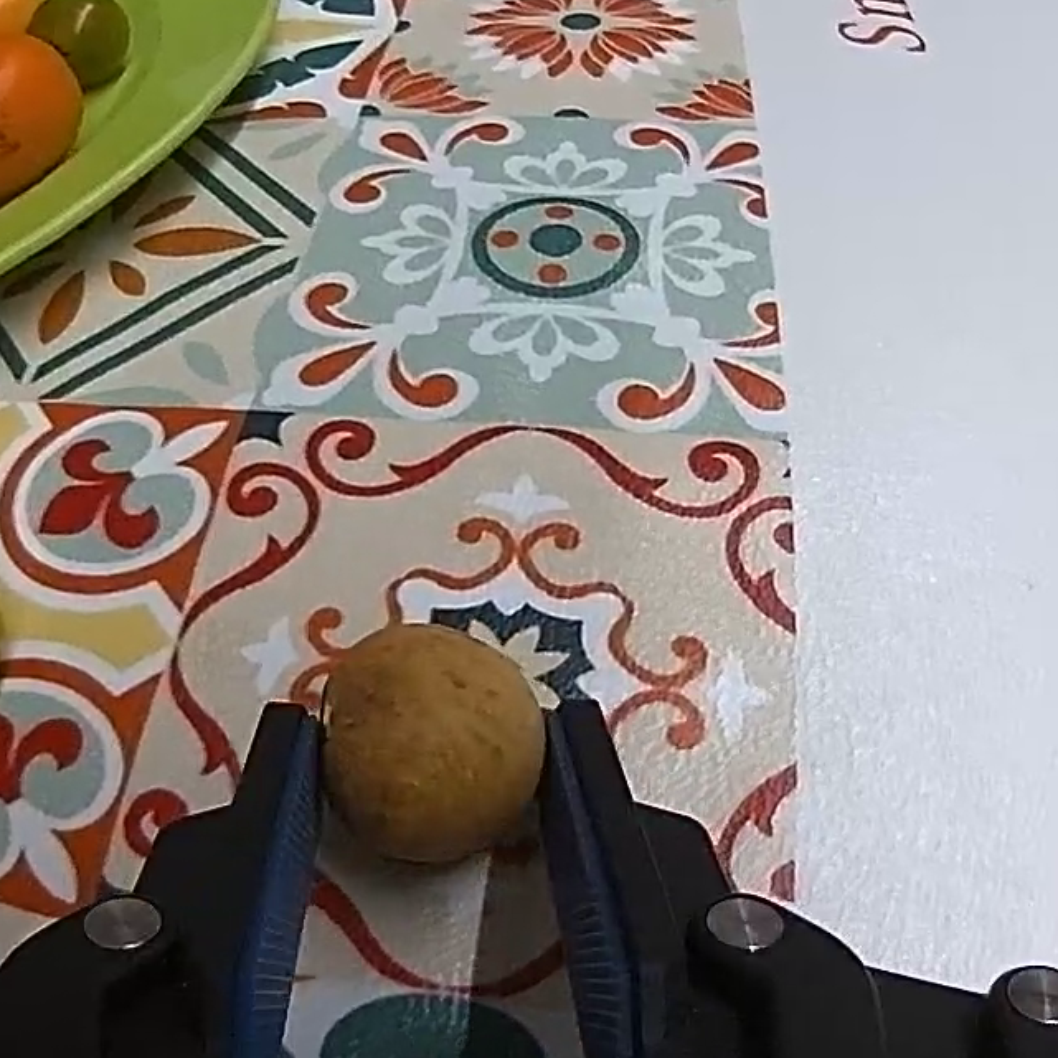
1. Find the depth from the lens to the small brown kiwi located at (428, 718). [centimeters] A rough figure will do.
It's about 11 centimeters away.
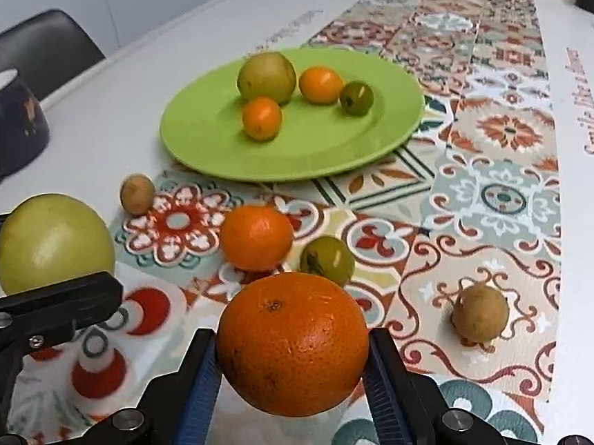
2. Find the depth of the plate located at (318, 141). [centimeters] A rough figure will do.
It's about 32 centimeters away.
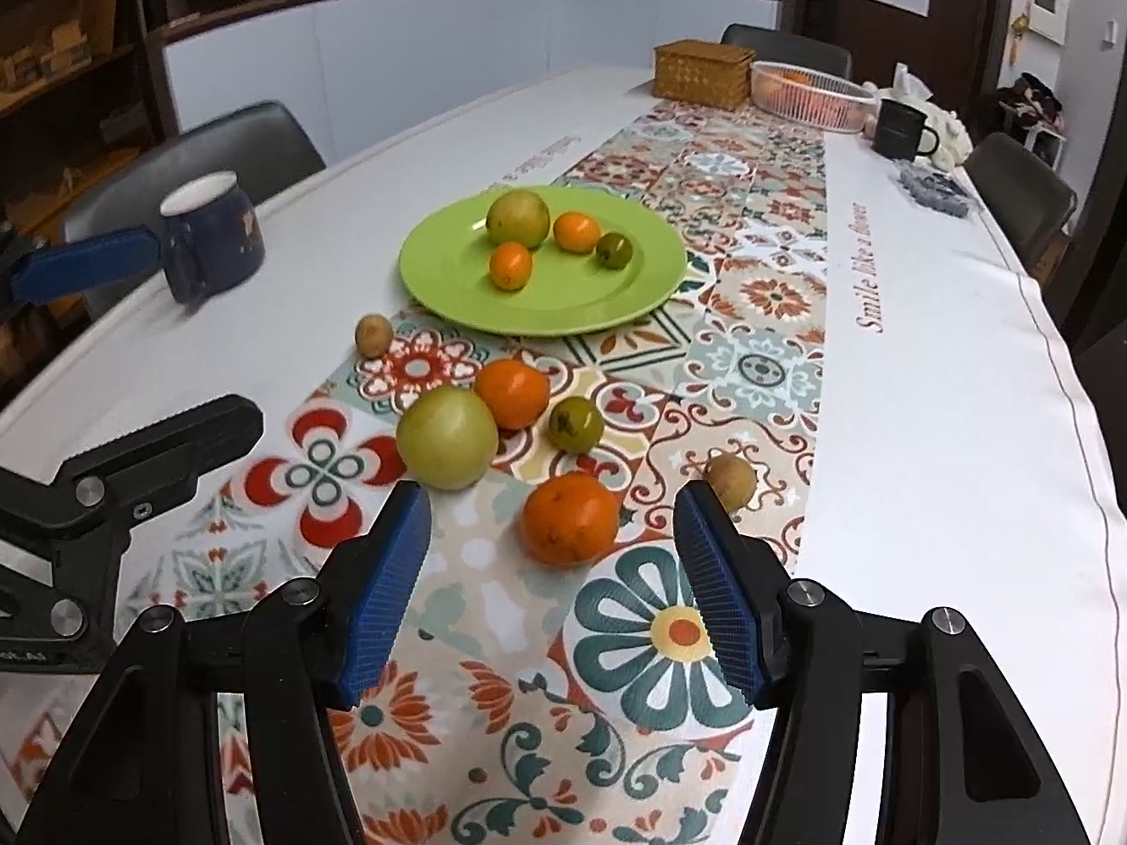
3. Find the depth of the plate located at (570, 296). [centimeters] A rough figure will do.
It's about 37 centimeters away.
